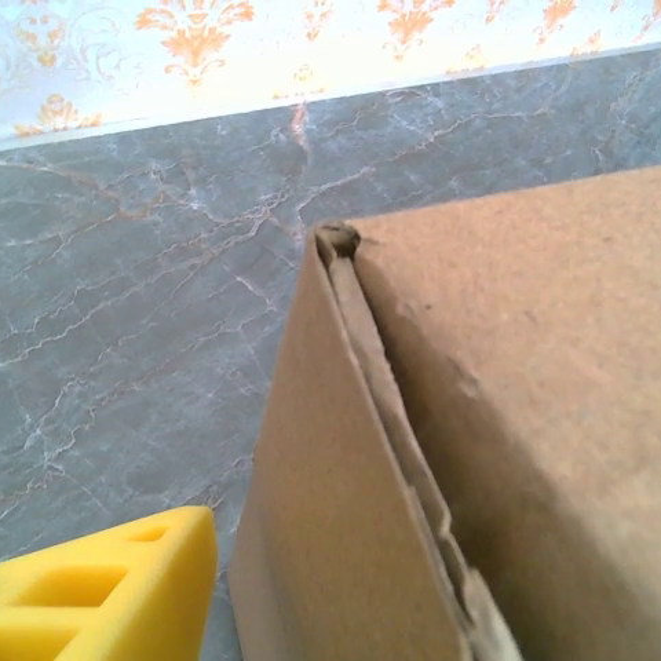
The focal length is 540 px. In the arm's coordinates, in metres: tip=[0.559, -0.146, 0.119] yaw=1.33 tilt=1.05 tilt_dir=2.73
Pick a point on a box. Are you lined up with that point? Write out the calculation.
Box: pixel (519, 448)
Going straight down, the gripper lands at: (340, 532)
Offset right in the image: about 0.005 m
Offset up in the image: about -0.003 m
Image right, in the arm's axes = (cos(yaw), sin(yaw)) = (cos(1.33), sin(1.33)) = (0.238, 0.971)
Image up, in the arm's axes = (-sin(yaw), cos(yaw)) = (-0.971, 0.238)
Move = offset right * image right + offset up * image up = 0.005 * (0.238, 0.971) + (-0.003) * (-0.971, 0.238) = (0.004, 0.004) m
New position = tip + move = (0.559, -0.146) + (0.004, 0.004) = (0.563, -0.142) m
Distance to move = sqrt(0.004^2 + 0.004^2) = 0.006 m
Lined up (within 0.02 m)? 0.006 < 0.02, so yes
